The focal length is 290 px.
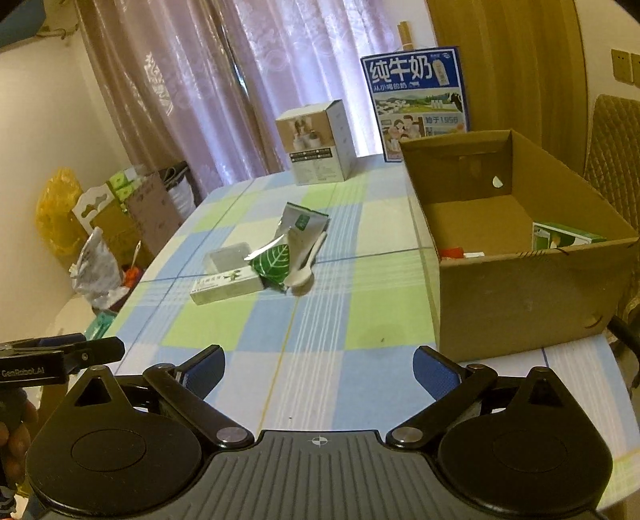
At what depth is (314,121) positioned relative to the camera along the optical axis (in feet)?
1.980

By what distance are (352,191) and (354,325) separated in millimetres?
368

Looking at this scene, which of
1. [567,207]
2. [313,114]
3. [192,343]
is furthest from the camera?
[313,114]

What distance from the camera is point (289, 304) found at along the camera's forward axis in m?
0.419

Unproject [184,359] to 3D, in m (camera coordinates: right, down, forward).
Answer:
(-0.192, 0.117, 0.390)

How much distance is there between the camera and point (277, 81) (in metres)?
1.335

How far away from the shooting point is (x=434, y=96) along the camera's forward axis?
533 mm

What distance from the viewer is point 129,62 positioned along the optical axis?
1.234 meters

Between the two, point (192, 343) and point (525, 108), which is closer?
point (192, 343)

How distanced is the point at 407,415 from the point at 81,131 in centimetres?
225.8

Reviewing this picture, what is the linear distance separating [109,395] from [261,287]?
0.404 meters

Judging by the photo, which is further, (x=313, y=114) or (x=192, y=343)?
(x=313, y=114)

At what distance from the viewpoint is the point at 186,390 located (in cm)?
7.2

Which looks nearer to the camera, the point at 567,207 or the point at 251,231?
the point at 567,207

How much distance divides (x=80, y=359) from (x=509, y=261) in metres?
0.312

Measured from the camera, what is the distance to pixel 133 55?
47.40 inches

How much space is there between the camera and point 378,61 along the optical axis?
0.536 metres

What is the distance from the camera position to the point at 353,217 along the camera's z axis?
54.9cm

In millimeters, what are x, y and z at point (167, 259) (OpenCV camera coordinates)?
(-356, -42, 645)

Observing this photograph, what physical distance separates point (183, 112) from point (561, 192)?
1843mm

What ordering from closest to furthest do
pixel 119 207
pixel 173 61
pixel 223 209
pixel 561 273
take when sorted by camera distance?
1. pixel 561 273
2. pixel 223 209
3. pixel 119 207
4. pixel 173 61

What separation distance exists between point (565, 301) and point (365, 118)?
4.888 ft

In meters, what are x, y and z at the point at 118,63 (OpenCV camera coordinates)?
(-1.289, -1.378, 1.230)
